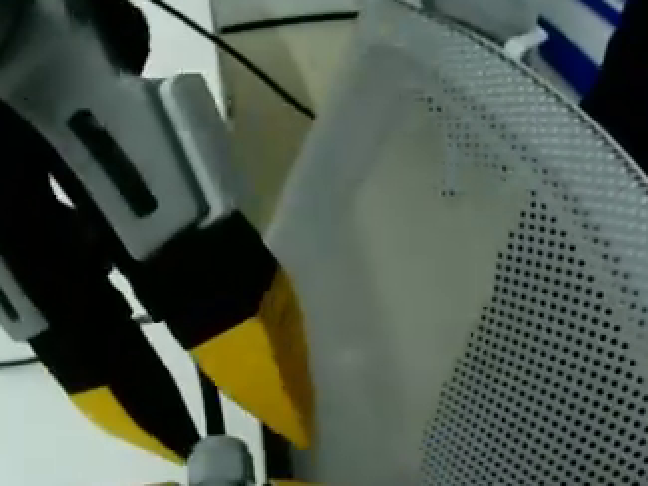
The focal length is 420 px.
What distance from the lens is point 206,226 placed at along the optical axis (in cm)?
8.4

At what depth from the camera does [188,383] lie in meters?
0.275

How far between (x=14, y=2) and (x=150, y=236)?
0.061 metres

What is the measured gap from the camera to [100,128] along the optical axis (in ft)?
0.256

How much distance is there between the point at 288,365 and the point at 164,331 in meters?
0.234

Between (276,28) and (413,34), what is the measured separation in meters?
2.493

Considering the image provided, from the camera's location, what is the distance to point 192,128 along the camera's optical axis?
0.078 m

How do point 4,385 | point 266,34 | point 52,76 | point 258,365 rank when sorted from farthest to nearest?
point 266,34, point 4,385, point 258,365, point 52,76

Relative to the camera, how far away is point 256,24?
2.319 metres

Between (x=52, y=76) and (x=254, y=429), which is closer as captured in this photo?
(x=52, y=76)

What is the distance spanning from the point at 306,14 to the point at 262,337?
8.777 ft

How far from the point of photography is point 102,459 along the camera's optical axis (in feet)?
0.774

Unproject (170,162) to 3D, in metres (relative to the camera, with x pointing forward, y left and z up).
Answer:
(0.077, 0.029, 0.016)

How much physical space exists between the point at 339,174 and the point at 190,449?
170mm

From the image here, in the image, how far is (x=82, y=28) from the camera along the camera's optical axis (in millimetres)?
68

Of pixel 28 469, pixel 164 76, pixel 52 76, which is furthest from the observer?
pixel 164 76

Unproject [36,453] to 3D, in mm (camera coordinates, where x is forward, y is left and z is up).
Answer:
(231, 208, -156)

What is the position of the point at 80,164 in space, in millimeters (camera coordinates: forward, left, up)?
(76, 49, 18)

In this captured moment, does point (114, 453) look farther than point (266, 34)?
No

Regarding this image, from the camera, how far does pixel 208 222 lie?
0.274 ft

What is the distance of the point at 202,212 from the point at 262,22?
103.35 inches

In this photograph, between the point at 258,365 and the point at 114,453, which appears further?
the point at 114,453

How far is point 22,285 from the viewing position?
0.088 m
